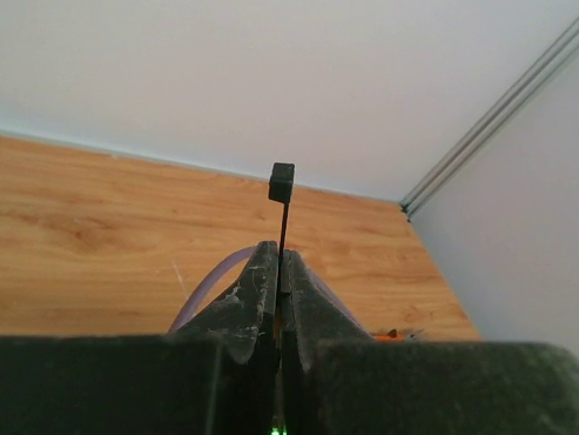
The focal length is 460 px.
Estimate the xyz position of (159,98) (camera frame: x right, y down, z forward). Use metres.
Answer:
(-0.186, -0.170, 0.642)

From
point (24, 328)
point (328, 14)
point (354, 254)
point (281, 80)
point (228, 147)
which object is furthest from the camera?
point (354, 254)

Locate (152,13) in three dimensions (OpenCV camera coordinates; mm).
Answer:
(-169, -251, 548)

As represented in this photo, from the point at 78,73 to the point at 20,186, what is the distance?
0.160 metres

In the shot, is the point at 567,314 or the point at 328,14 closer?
the point at 328,14

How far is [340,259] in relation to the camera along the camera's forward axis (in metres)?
0.777

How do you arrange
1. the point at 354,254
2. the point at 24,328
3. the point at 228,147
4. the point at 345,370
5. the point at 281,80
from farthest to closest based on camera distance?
the point at 354,254, the point at 228,147, the point at 281,80, the point at 24,328, the point at 345,370

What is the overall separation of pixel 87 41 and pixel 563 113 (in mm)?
807

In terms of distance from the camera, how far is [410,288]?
0.831m

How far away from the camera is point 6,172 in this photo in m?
0.538

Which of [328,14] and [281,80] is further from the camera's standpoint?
[281,80]

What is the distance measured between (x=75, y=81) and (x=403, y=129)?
57.9 cm

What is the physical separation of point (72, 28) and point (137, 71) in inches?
3.78

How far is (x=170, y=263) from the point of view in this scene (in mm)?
582

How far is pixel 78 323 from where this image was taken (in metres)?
0.466

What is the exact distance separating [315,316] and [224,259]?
0.526 meters

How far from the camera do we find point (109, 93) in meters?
0.611

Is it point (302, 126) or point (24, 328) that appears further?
point (302, 126)

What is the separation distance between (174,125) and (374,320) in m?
0.428

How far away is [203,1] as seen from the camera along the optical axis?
558 mm

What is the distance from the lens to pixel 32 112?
23.32 inches

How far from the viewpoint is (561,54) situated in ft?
2.715

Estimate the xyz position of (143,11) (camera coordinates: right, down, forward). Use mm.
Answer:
(-178, -251, 542)
